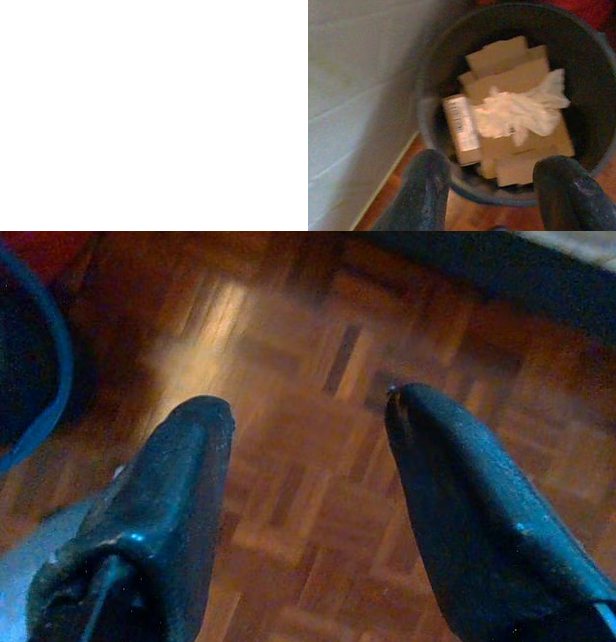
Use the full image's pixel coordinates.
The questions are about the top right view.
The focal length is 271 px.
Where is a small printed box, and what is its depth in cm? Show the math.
Pixel: (461, 128)
Edge pixels: (454, 95), (472, 164)
Apparent span = √((472 - 454)² + (164 - 95)²) = 71 px
Real span ≈ 12.4 cm
Depth = focal length × real span / apparent span = 271 × 12.4 / 71 = 47.3 cm
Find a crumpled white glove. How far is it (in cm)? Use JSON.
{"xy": [518, 110], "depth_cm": 47.5}
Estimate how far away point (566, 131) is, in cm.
45.5
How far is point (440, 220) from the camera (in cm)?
7.3
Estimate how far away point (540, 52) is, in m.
0.444
